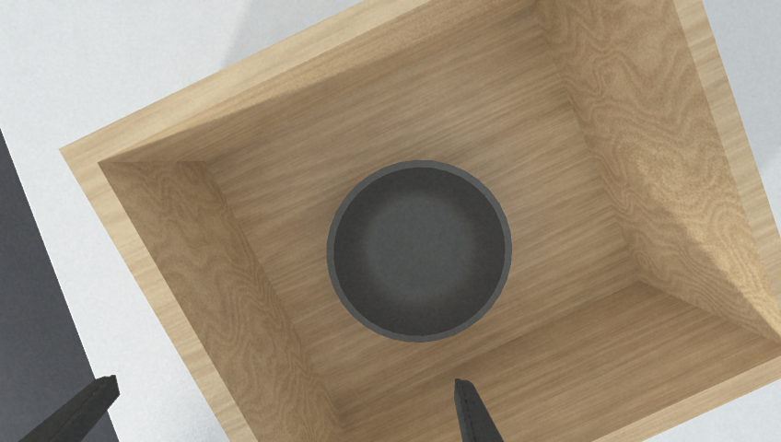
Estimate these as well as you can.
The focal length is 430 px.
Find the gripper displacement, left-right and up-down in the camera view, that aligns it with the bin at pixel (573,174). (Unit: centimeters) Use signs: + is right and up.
+10.8, +1.7
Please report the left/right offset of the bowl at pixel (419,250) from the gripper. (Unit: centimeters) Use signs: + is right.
+3.6
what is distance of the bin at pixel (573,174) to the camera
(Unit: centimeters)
20.3
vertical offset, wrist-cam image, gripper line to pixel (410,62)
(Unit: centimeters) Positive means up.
+6.7
